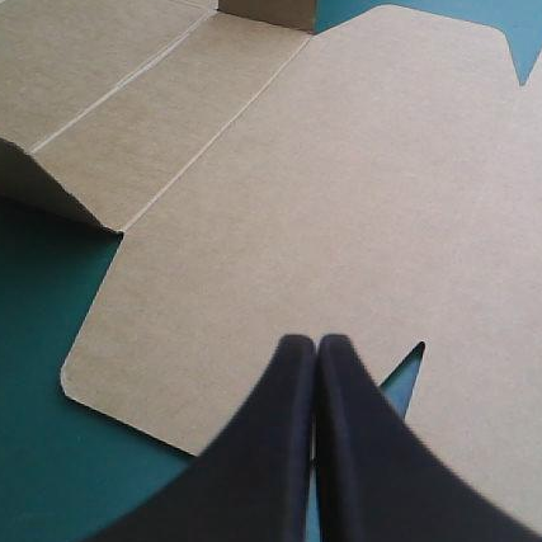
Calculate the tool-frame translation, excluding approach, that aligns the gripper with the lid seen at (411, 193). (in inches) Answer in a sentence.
The in-plane displacement from the gripper axis to the lid seen at (411, 193) amounts to 2.5 in right and 2.2 in down.
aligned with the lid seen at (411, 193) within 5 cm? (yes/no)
No.
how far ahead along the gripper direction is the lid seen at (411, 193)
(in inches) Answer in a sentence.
The along-axis distance from the fingertips to the lid seen at (411, 193) works out to 10.9 in.
